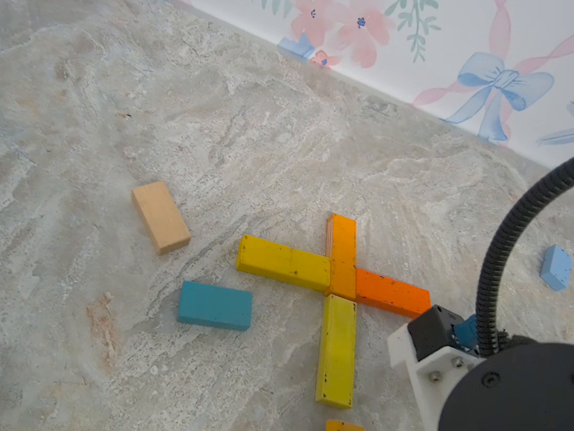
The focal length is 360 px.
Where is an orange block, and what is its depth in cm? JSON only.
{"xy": [339, 225], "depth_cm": 37.7}
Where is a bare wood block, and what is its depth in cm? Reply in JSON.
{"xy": [153, 202], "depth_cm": 31.3}
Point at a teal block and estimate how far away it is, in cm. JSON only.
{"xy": [214, 306], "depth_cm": 29.2}
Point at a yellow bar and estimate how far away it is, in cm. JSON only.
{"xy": [267, 258], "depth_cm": 32.9}
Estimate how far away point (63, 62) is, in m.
0.362
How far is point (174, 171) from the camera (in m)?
0.352
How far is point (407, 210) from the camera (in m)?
0.444
